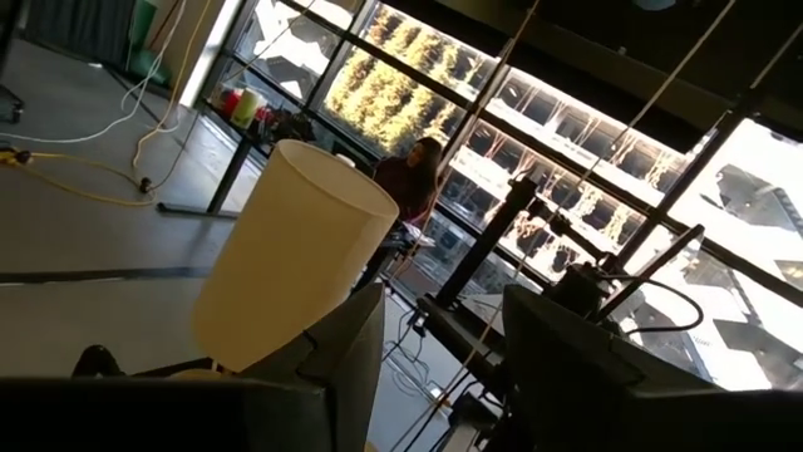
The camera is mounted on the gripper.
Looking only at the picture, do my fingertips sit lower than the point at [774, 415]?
No.
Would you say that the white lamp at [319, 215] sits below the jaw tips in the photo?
No.
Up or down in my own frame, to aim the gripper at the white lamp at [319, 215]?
Down.
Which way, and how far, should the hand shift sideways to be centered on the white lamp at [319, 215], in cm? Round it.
10 centimetres left.
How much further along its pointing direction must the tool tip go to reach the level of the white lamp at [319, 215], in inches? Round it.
Approximately 11 inches.
